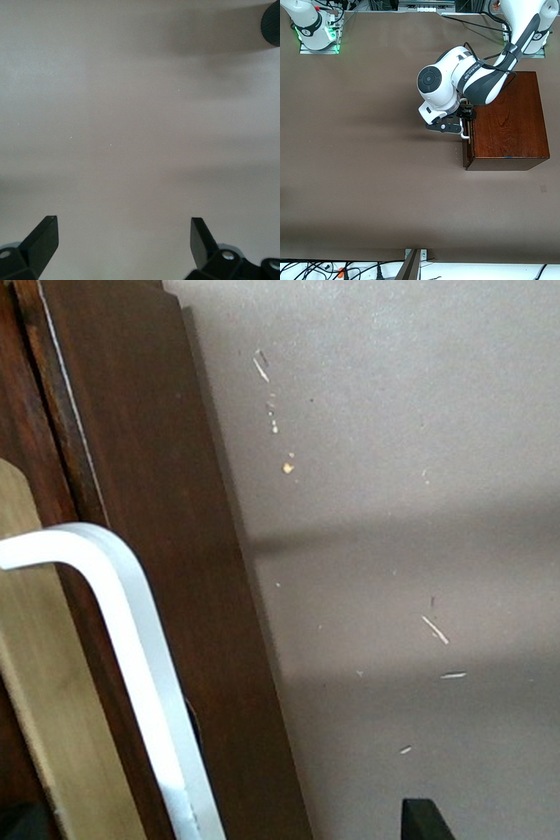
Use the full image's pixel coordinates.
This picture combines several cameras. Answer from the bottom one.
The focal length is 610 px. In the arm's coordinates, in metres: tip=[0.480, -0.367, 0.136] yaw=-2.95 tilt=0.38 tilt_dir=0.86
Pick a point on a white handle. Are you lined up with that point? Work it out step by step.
White handle: pixel (139, 702)
Going straight down, the gripper lands at: (223, 812)
Offset right in the picture ≈ -0.014 m
Offset up in the picture ≈ 0.039 m
Picture right, in the arm's axes = (cos(yaw), sin(yaw)) = (cos(-2.95), sin(-2.95)) = (-0.982, -0.190)
Picture up, in the arm's axes = (-sin(yaw), cos(yaw)) = (0.190, -0.982)
Move = offset right × picture right + offset up × picture up = -0.014 × (-0.982, -0.190) + 0.039 × (0.190, -0.982) = (0.021, -0.036) m
New position = tip + move = (0.480, -0.367) + (0.021, -0.036) = (0.501, -0.403) m
Distance to move = √(0.021² + (-0.036)²) = 0.042 m
Lined up (within 0.02 m)? 0.042 ≥ 0.02, so no
